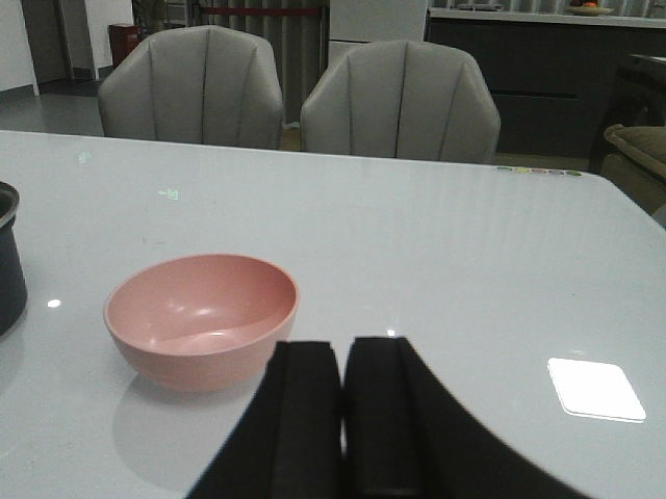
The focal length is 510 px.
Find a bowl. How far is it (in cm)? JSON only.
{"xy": [198, 322], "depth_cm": 41.5}
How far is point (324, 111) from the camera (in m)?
1.20
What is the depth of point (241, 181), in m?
0.77
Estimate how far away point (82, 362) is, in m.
0.39
